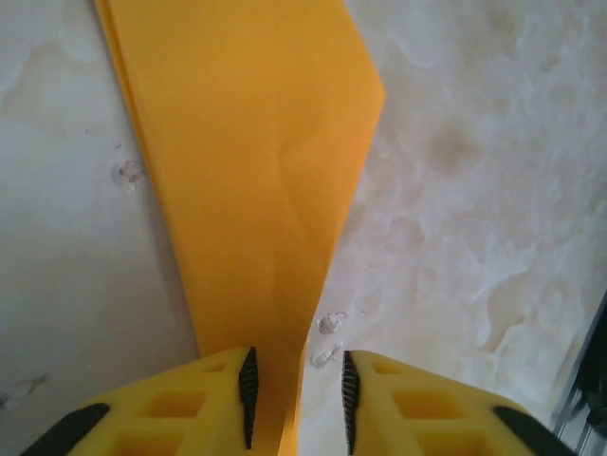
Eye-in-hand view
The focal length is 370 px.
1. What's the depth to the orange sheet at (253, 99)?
The orange sheet sits about 10.1 cm away.
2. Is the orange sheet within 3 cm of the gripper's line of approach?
no
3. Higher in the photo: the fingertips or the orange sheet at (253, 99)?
In the photo, the orange sheet at (253, 99) appears higher than the fingertips.
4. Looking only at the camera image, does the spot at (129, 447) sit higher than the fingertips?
No.
